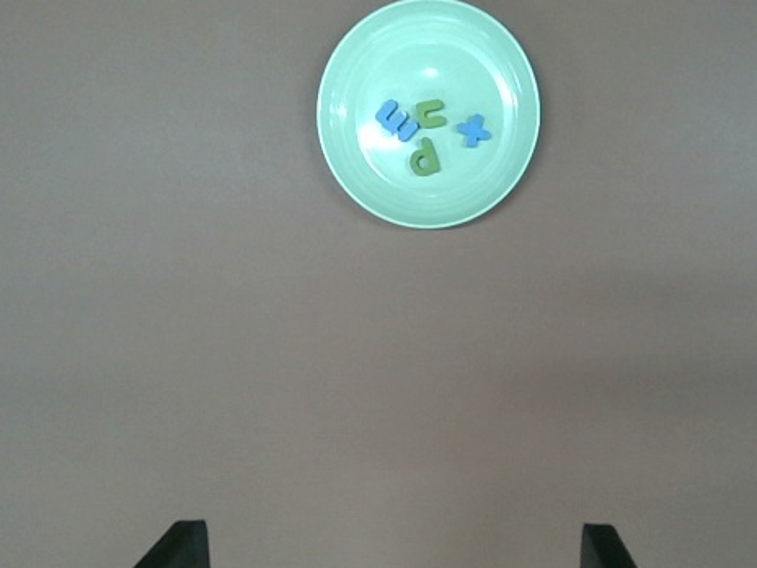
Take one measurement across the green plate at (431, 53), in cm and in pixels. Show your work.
Actual span ≈ 20.0 cm
Edge pixels: (317, 112), (539, 112)
Span in the image = 539 - 317 = 222 px
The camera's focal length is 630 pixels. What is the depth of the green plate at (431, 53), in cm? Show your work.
Depth = focal length * actual span / span in the image = 630 * 20.0 / 222 = 56.8 cm
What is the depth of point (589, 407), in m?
0.63
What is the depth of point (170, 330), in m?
0.64
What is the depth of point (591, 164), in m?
0.59
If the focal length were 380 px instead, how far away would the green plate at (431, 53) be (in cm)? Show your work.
Depth = focal length * actual span / span in the image = 380 * 20.0 / 222 = 34.2 cm
